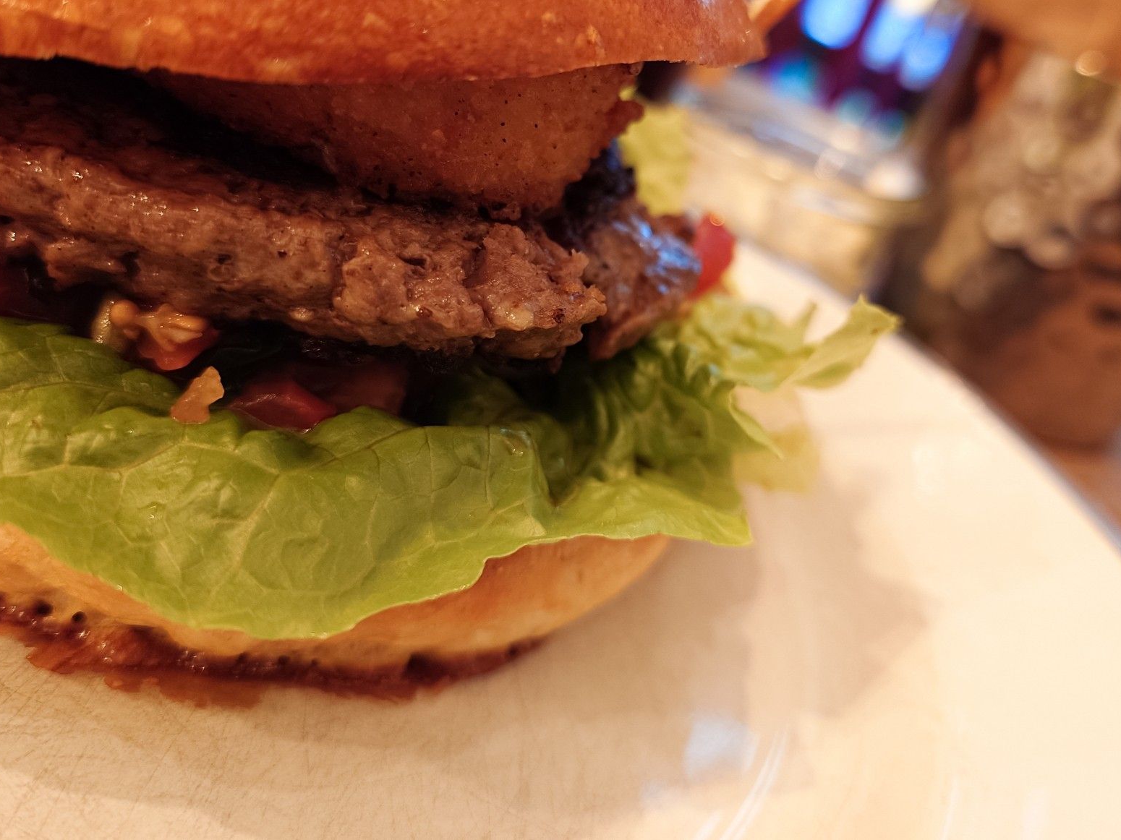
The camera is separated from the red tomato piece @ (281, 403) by 13.3 centimeters.
